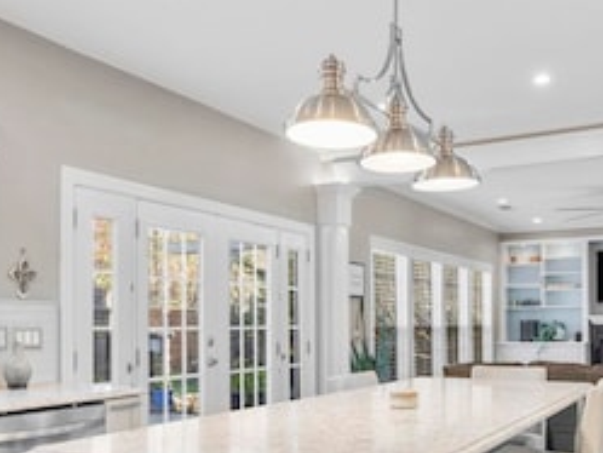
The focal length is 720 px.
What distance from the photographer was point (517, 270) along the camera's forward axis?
1101cm

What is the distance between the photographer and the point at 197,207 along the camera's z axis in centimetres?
488

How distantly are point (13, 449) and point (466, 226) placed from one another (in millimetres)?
7397

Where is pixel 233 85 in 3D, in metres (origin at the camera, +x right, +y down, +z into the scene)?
(-0.40, -0.85, 4.68)

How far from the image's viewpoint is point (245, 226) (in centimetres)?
532

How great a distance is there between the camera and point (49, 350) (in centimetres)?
388

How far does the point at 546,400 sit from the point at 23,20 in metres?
3.07

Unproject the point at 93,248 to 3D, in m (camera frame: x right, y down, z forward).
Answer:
(-1.14, 0.14, 4.16)

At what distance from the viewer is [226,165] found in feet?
17.1

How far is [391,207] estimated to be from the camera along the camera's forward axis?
24.0 feet

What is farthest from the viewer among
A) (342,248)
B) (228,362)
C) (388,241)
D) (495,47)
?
(388,241)

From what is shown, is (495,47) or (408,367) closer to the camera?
(495,47)

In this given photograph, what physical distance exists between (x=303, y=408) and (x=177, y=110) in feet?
9.31

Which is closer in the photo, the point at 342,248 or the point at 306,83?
the point at 306,83

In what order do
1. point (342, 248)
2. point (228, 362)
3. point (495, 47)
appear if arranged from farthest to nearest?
point (342, 248), point (228, 362), point (495, 47)

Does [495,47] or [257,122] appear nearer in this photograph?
[495,47]

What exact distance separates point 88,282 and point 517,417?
275 centimetres

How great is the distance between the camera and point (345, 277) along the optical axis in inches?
235

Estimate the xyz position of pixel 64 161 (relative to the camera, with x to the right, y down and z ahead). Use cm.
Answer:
(-124, -32, 406)

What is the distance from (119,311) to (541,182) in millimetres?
4505

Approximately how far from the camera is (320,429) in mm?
1944

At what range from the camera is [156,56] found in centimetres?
427

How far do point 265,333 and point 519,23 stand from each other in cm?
286
